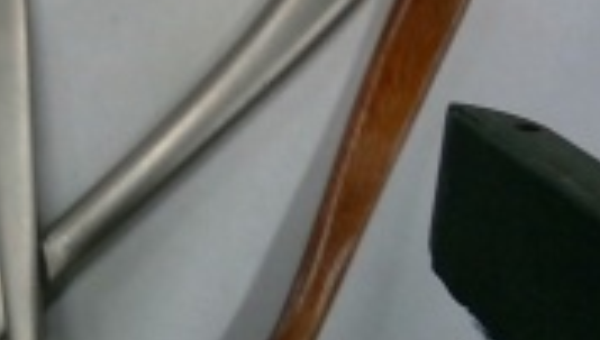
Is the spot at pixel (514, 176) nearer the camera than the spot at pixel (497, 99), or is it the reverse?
The spot at pixel (514, 176).

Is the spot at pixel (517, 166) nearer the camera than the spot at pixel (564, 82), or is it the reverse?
The spot at pixel (517, 166).

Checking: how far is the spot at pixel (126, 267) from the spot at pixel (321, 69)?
65 millimeters.

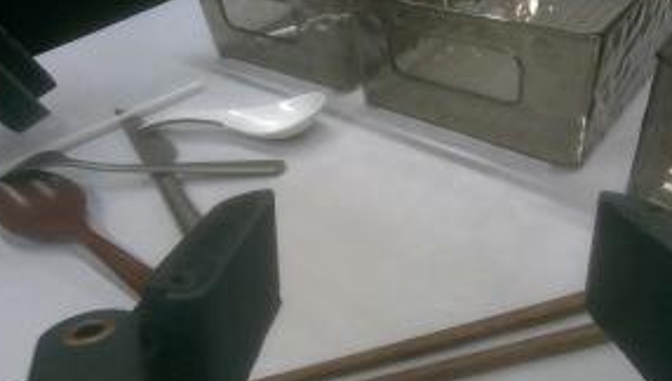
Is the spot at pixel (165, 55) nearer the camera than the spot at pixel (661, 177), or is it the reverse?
The spot at pixel (661, 177).

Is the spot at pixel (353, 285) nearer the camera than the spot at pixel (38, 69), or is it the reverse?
The spot at pixel (353, 285).

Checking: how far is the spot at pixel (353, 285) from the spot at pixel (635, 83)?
205 millimeters.

